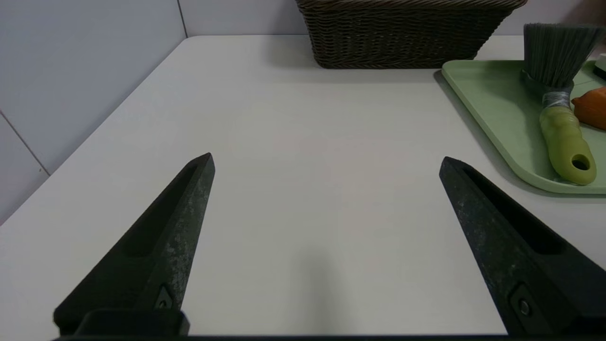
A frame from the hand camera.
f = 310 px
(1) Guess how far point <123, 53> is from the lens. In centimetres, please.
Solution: roughly 39.5 cm
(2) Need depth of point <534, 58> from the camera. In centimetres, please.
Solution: roughly 35.5 cm
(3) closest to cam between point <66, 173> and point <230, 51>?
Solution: point <66, 173>
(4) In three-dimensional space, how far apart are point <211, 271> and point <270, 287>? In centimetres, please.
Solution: roughly 4.1 cm
